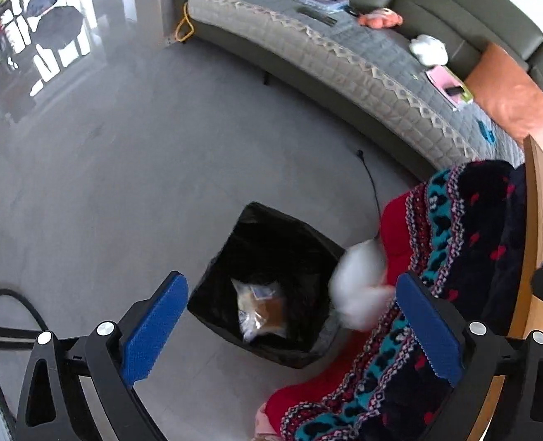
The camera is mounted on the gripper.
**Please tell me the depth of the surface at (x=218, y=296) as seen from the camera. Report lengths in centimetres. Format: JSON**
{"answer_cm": 68.1}

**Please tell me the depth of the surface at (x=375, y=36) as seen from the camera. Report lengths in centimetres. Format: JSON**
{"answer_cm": 77.2}

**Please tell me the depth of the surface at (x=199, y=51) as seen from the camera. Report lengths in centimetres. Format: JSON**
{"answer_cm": 119.8}

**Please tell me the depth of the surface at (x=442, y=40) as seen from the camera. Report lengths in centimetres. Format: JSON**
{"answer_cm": 75.2}

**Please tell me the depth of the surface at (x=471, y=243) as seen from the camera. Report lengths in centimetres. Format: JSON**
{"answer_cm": 42.0}

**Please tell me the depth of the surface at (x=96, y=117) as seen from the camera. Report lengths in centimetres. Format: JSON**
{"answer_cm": 98.8}

